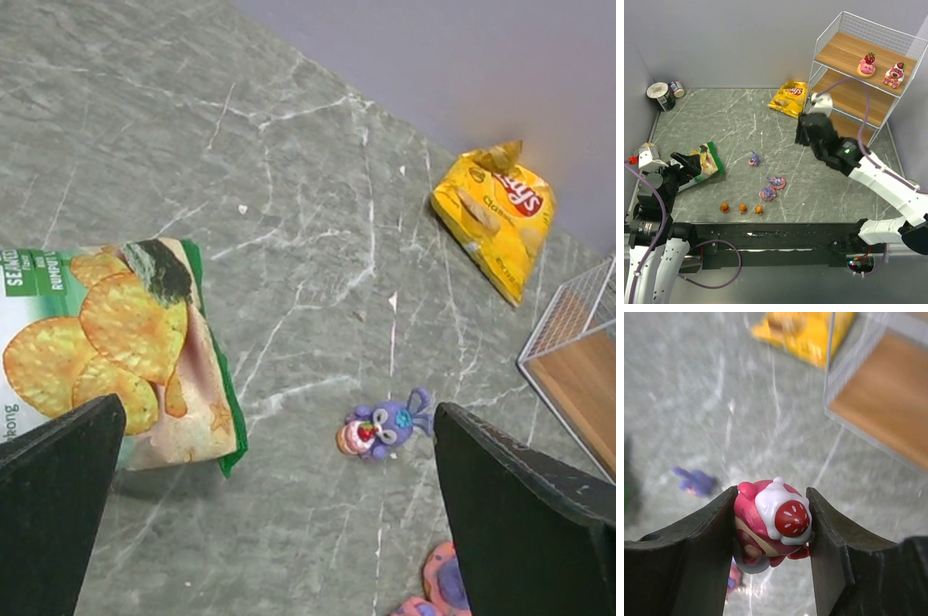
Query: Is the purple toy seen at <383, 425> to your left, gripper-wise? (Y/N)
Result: N.
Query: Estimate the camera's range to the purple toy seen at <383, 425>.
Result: 17.2 inches or so.
